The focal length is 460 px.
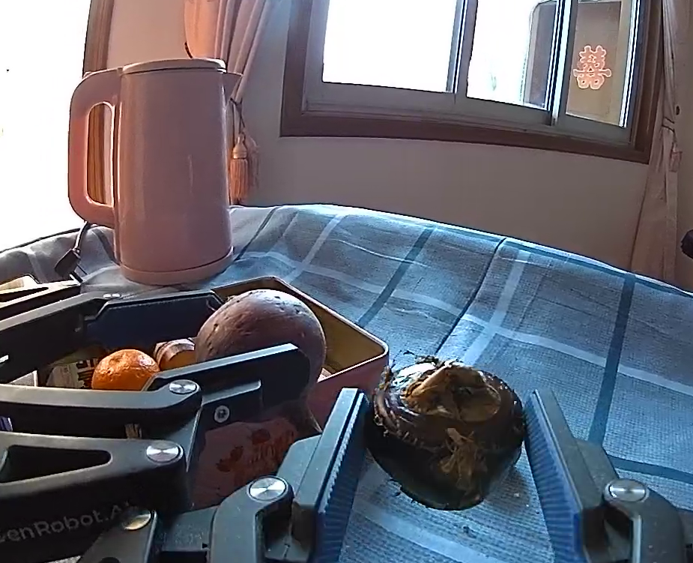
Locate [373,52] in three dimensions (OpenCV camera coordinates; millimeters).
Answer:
(58, -713, 1312)

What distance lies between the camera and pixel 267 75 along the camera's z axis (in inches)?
44.10

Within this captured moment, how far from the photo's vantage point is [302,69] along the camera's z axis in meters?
1.155

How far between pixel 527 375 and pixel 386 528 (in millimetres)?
172

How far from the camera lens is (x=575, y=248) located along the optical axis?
188.9cm

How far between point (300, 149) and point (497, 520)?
3.841ft

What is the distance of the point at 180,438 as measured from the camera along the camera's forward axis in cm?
9.9

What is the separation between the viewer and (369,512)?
0.203 m

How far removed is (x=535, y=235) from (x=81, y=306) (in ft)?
5.978

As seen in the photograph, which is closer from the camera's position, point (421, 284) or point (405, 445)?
point (405, 445)

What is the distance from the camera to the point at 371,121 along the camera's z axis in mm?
1294

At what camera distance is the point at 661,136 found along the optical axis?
1835 millimetres

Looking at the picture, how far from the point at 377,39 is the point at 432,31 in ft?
0.708

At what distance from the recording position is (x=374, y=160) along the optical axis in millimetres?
1347

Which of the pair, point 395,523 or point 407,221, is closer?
point 395,523

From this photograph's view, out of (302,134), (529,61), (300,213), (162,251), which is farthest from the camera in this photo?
(529,61)

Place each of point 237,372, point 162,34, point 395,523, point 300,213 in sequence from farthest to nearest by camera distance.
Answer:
point 162,34 > point 300,213 > point 395,523 > point 237,372

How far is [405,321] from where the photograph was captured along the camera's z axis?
1.257 feet

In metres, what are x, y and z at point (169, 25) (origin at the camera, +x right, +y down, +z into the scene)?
(-0.477, -0.624, 0.970)

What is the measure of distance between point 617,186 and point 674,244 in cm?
48.2

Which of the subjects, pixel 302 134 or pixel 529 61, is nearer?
pixel 302 134

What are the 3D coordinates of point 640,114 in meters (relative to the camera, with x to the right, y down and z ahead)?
(1.411, -0.846, 1.817)

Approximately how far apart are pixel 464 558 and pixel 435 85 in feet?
4.987
